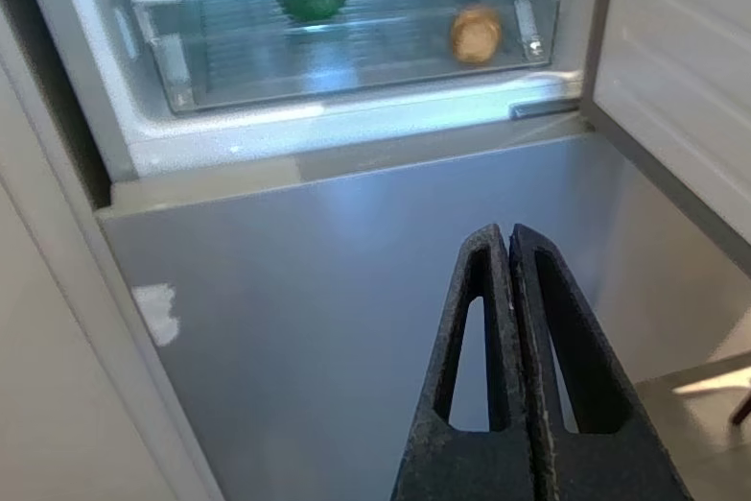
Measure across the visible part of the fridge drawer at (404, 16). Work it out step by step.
Actual size ≈ 46.1 cm
Opposite edges: (145, 38), (558, 3)
Size in pixels = √((558 - 145)² + (38 - 3)²) = 414 px
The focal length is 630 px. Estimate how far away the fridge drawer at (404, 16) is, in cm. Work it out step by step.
Distance from the camera = focal length × actual size / size in pixels = 630 × 46.1 / 414 = 70.2 cm
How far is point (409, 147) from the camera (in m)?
0.736
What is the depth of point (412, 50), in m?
0.728
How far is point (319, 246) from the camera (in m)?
0.736
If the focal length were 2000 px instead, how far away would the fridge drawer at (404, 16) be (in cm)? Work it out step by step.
Distance from the camera = focal length × actual size / size in pixels = 2000 × 46.1 / 414 = 222.7 cm
